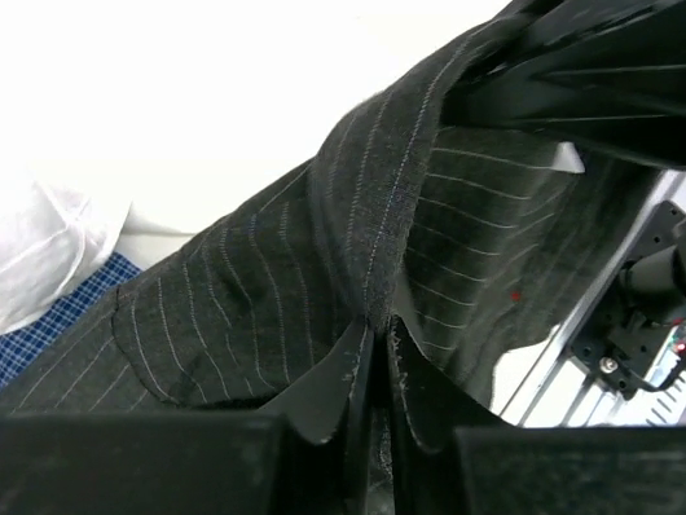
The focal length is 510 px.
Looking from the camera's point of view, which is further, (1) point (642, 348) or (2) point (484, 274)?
(1) point (642, 348)

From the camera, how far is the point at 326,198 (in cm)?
15.5

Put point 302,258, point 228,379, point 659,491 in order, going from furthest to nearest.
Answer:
point 228,379 → point 302,258 → point 659,491

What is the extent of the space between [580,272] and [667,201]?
1.052 feet

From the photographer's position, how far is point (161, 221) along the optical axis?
0.374 meters

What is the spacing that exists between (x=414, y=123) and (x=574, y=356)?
35.2cm

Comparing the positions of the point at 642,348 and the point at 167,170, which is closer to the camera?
the point at 167,170

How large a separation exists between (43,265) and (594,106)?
22.7 centimetres

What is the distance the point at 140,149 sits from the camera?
1.227 feet

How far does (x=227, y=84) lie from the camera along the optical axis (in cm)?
41.7

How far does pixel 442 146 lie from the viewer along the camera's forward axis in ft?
0.581

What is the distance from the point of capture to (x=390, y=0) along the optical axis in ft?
1.581

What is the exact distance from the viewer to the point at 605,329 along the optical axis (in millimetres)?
420

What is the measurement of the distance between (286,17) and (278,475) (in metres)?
0.479

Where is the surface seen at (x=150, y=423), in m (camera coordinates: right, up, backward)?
(-0.013, -0.012, -0.035)

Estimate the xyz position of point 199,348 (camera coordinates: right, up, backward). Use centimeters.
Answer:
(-6.0, -3.8, -21.5)

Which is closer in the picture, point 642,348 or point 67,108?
point 67,108

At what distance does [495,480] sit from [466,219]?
0.159 metres

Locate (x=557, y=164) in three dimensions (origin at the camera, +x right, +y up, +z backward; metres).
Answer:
(0.074, 0.032, -0.170)

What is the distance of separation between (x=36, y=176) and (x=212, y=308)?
95 millimetres

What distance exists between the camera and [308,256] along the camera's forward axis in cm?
18.1

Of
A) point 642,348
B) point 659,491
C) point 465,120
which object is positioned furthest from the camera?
point 642,348

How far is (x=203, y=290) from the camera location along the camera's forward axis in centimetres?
20.8
